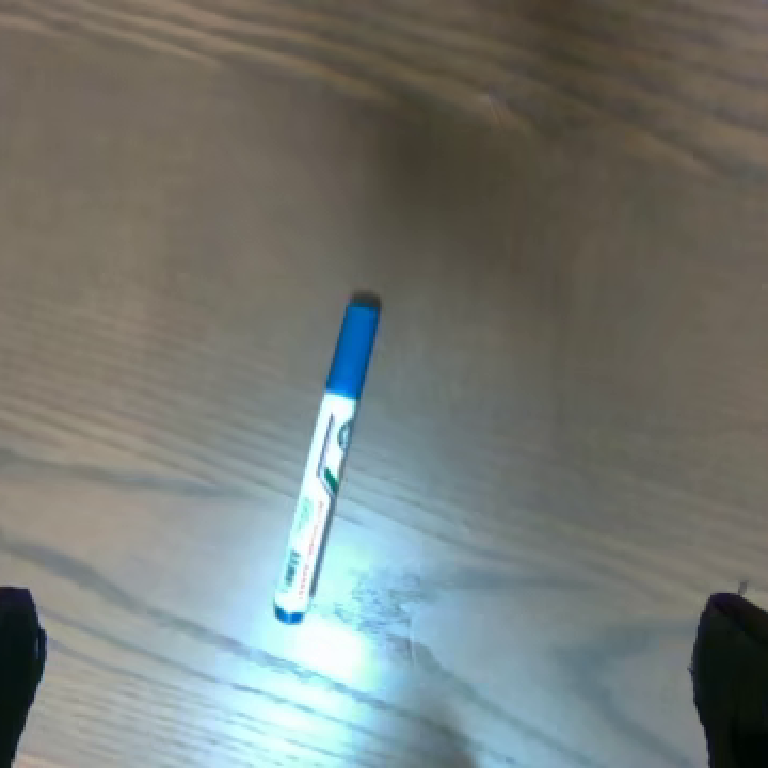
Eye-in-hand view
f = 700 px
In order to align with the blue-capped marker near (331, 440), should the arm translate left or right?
Left
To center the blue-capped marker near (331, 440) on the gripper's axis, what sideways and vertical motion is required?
Left 10 millimetres; down 75 millimetres
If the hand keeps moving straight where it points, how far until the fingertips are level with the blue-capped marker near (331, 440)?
Approximately 178 millimetres
